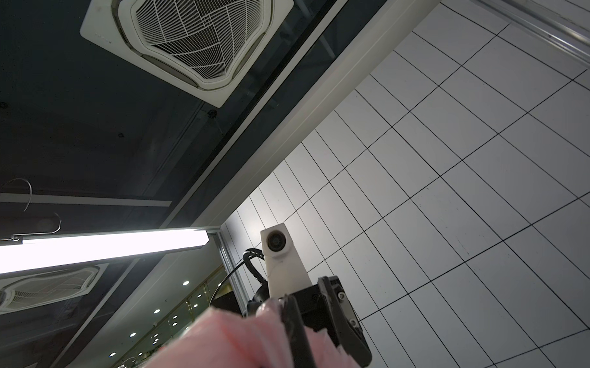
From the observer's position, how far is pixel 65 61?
1303 millimetres

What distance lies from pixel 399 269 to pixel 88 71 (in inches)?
82.46

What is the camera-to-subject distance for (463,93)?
533mm

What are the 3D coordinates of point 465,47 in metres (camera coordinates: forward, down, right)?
(0.540, -0.305, 0.404)

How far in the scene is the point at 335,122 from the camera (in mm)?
671

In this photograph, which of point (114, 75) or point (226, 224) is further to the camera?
point (114, 75)

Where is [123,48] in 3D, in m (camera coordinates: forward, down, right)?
(1.155, -0.705, -0.958)

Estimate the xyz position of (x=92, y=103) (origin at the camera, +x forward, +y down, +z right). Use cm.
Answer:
(157.5, -57.5, -155.2)

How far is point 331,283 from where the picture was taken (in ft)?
0.682

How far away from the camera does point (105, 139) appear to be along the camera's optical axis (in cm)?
183.3

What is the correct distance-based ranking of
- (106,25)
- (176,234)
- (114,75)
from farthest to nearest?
(114,75) > (106,25) > (176,234)

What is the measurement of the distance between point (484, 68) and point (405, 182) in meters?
0.290

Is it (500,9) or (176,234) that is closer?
(500,9)

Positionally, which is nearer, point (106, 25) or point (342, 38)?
point (106, 25)

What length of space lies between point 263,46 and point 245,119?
570 millimetres

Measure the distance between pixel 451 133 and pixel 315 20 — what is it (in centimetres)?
128.5

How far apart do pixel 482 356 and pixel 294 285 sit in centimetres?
52.3

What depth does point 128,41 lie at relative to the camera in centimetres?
112.7

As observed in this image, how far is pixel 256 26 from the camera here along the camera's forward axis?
51.83 inches

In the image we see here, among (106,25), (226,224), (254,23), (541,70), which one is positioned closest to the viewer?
(541,70)

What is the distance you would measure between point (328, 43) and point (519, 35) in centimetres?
139.8

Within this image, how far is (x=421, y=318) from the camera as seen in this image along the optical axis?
53.1 centimetres

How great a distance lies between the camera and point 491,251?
1.606 ft
